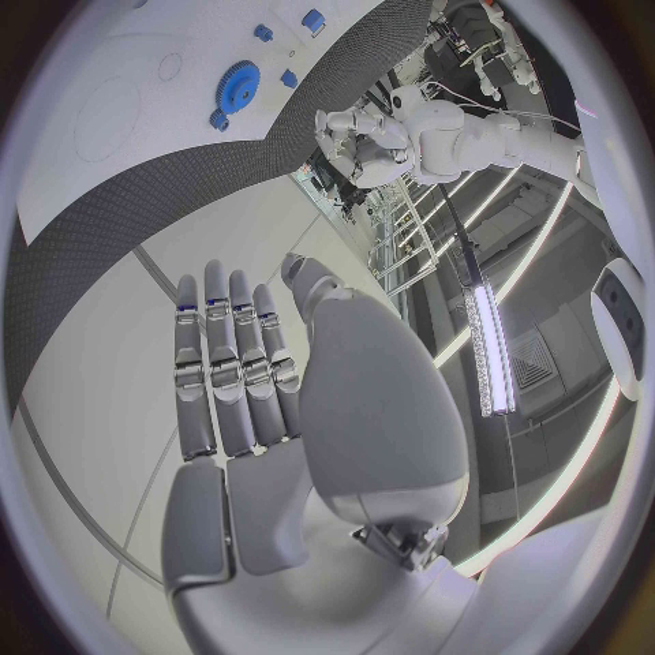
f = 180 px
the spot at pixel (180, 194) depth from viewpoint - 0.23 metres
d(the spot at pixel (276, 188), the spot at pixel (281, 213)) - 0.18 metres
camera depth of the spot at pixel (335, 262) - 1.40 metres
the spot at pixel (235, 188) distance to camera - 0.39 metres
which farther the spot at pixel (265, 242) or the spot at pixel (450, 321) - the spot at pixel (450, 321)
